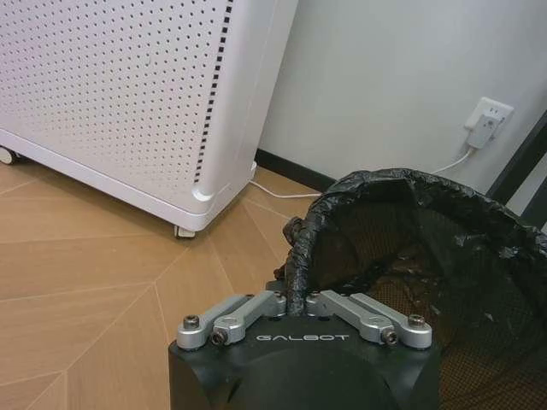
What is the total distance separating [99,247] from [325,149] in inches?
27.41

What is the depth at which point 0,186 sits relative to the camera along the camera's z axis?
0.737 m

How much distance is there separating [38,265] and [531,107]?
1.156 m

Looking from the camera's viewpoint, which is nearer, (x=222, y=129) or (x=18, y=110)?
(x=222, y=129)

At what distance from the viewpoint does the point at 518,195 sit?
94.2 cm

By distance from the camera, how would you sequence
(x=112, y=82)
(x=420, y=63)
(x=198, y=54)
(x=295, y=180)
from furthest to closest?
(x=295, y=180) > (x=420, y=63) > (x=112, y=82) > (x=198, y=54)

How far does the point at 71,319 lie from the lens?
0.529 m

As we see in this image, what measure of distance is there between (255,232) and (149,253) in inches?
10.37

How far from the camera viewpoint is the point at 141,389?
1.549ft

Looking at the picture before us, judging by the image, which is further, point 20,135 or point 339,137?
point 339,137

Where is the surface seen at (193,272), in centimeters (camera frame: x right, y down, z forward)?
(-16.5, 12.7, 68.4)

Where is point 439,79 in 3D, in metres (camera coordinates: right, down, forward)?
(0.435, -0.348, 0.883)

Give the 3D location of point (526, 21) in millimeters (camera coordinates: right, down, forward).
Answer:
(586, -440, 780)

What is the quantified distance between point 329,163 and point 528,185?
1.824 feet

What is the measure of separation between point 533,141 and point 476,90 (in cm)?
19.9

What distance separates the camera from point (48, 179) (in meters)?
0.804

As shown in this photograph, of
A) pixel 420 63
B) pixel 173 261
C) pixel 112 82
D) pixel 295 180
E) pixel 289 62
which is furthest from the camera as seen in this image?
pixel 295 180

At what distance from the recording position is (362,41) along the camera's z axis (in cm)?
90.2

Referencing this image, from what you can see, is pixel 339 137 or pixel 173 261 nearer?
pixel 173 261

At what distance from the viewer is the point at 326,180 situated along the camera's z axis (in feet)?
3.578

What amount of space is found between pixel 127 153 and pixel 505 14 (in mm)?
909

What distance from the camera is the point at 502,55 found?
81.9cm

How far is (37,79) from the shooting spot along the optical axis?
2.115 feet
